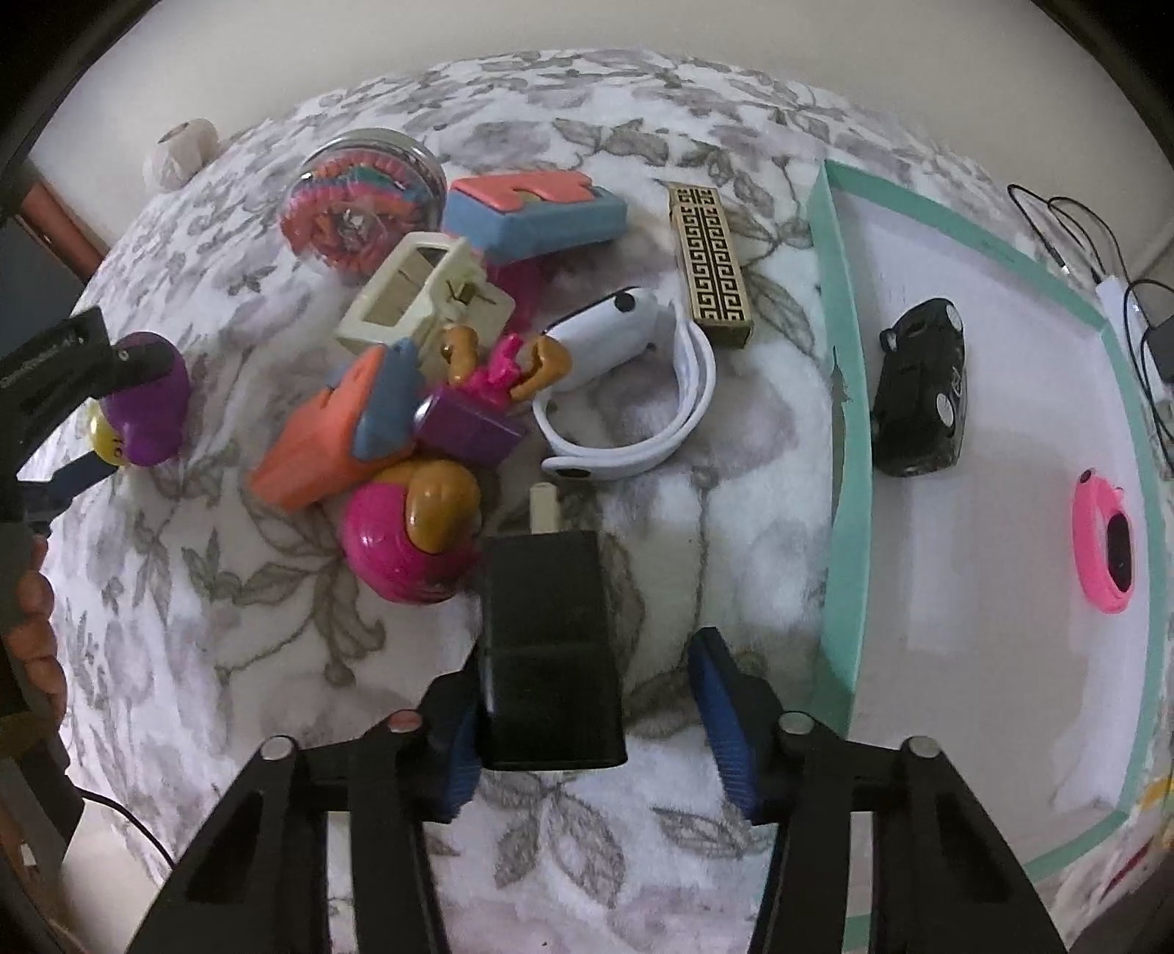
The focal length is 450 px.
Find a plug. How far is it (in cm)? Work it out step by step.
Position in the image: (548, 664)
Endpoints: (482, 628), (611, 625)
Apparent size = √((611 − 482)² + (628 − 625)²) = 129 px
True size ≈ 2.8 cm
Depth = focal length × true size ÷ apparent size = 450 × 2.8 ÷ 129 = 9.8 cm
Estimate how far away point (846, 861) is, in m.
0.04
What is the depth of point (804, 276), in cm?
15.5
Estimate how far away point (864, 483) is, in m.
0.10
